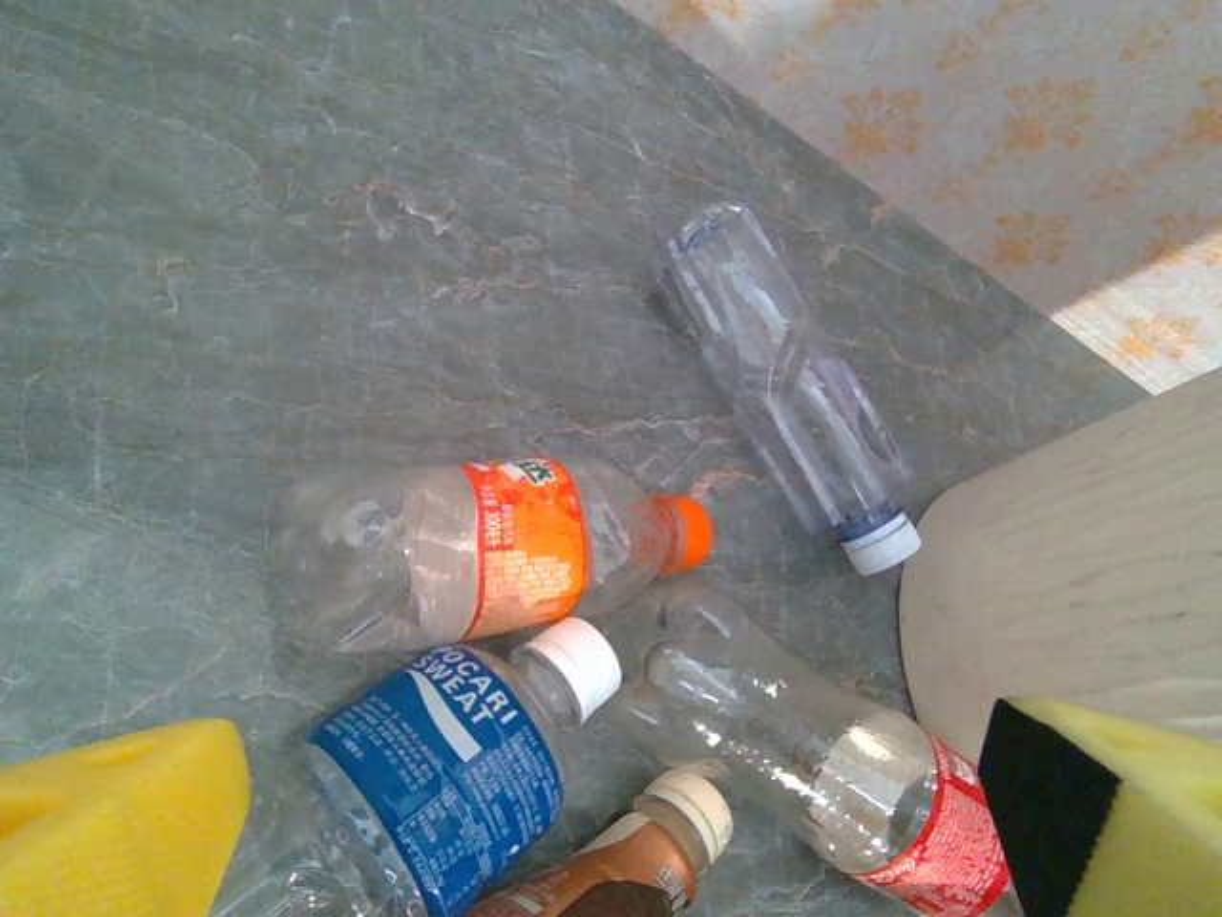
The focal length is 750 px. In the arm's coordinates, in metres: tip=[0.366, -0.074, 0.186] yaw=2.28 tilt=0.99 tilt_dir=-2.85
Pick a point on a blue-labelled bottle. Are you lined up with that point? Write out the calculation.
Blue-labelled bottle: pixel (440, 765)
Where the gripper would land, going straight down: (374, 766)
Offset right in the picture: about 0.015 m
Offset up in the picture: about 0.000 m
Picture right, in the arm's axes = (cos(yaw), sin(yaw)) = (cos(2.28), sin(2.28)) = (-0.651, 0.759)
Picture up, in the arm's axes = (-sin(yaw), cos(yaw)) = (-0.759, -0.651)
Move = offset right * picture right + offset up * picture up = 0.015 * (-0.651, 0.759) + 0.000 * (-0.759, -0.651) = (-0.010, 0.011) m
New position = tip + move = (0.366, -0.074) + (-0.010, 0.011) = (0.356, -0.063) m
Length of the move = sqrt((-0.010)^2 + 0.011^2) = 0.015 m
Lined up (within 0.02 m)? 0.015 < 0.02, so yes
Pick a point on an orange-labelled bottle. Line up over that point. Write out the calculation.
Orange-labelled bottle: pixel (487, 554)
Where the gripper would land, going straight down: (374, 766)
Offset right in the picture: about 0.027 m
Offset up in the picture: about 0.060 m
Picture right, in the arm's axes = (cos(yaw), sin(yaw)) = (cos(2.28), sin(2.28)) = (-0.651, 0.759)
Picture up, in the arm's axes = (-sin(yaw), cos(yaw)) = (-0.759, -0.651)
Move = offset right * picture right + offset up * picture up = 0.027 * (-0.651, 0.759) + 0.060 * (-0.759, -0.651) = (-0.063, -0.019) m
New position = tip + move = (0.366, -0.074) + (-0.063, -0.019) = (0.303, -0.093) m
Length of the move = sqrt((-0.063)^2 + (-0.019)^2) = 0.066 m
Lined up to begin with (within 0.02 m)? 0.066 >= 0.02, so no
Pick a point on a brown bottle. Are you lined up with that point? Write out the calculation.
Brown bottle: pixel (640, 864)
Where the gripper would land, going straight down: (374, 766)
Offset right in the picture: about 0.091 m
Offset up in the picture: about -0.026 m
Picture right, in the arm's axes = (cos(yaw), sin(yaw)) = (cos(2.28), sin(2.28)) = (-0.651, 0.759)
Picture up, in the arm's axes = (-sin(yaw), cos(yaw)) = (-0.759, -0.651)
Move = offset right * picture right + offset up * picture up = 0.091 * (-0.651, 0.759) + (-0.026) * (-0.759, -0.651) = (-0.040, 0.086) m
New position = tip + move = (0.366, -0.074) + (-0.040, 0.086) = (0.326, 0.012) m
Length of the move = sqrt((-0.040)^2 + 0.086^2) = 0.095 m
Lined up (within 0.02 m)? 0.095 >= 0.02, so no
